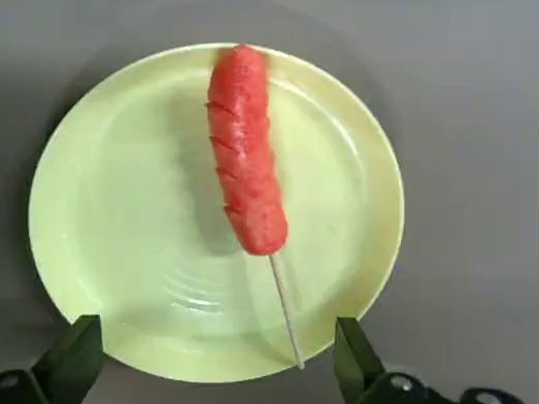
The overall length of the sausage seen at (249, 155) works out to 93 mm.
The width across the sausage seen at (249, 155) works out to 25 mm.
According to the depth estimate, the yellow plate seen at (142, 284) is 219 mm from the camera.
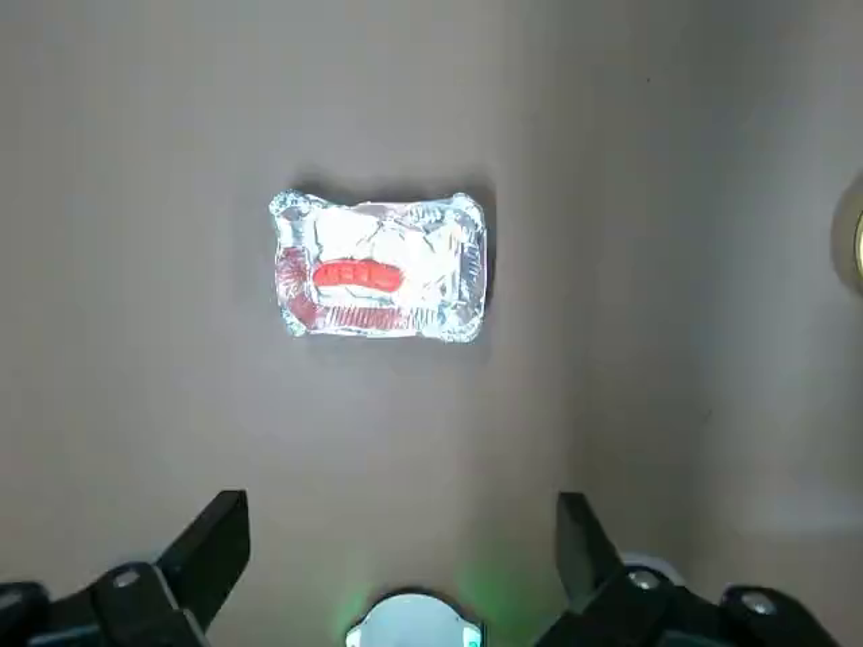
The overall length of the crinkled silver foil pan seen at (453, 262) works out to 227 mm.
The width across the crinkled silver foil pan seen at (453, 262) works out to 146 mm.
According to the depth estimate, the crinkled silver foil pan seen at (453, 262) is 583 mm from the camera.
